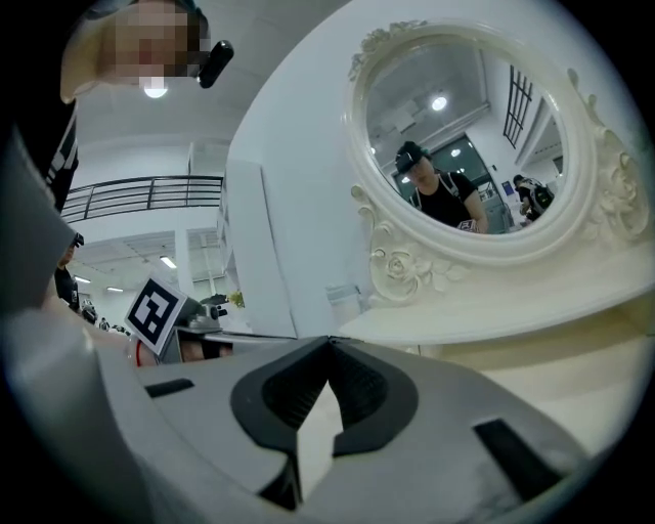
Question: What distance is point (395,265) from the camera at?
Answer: Depth: 32.0 cm.

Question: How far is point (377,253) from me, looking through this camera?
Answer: Looks like 36.7 cm.

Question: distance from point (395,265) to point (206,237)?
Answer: Somewhere around 410.4 cm.

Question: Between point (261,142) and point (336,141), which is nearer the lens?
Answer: Point (336,141) is closer to the camera.

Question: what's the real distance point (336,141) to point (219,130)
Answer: ~507.2 cm

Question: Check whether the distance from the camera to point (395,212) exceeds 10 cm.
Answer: Yes.

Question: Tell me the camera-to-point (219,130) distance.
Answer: I'd estimate 302.2 cm.

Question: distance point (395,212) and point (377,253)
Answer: Around 10.7 cm, point to point.

